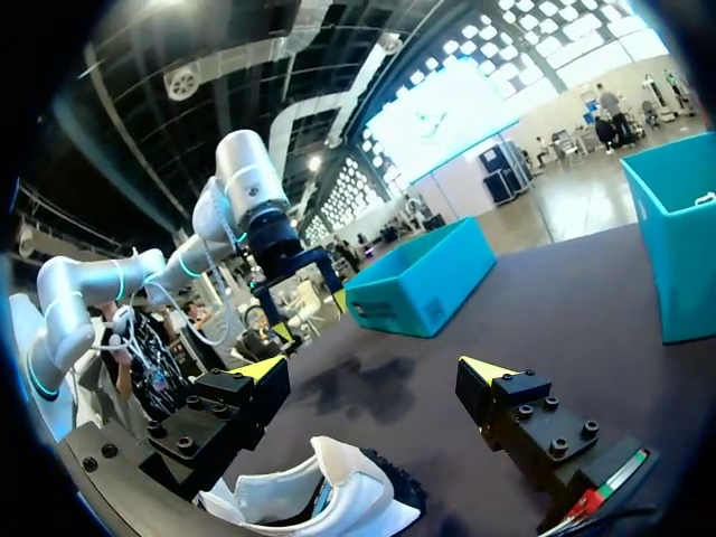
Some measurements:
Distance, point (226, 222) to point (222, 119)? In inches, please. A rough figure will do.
225 in.
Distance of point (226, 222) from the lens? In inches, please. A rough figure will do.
13 in.
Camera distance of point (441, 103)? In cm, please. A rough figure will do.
133 cm.
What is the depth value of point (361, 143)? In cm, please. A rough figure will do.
614 cm.
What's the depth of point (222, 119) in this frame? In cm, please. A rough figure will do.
360 cm.
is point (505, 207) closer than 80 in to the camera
Nope.
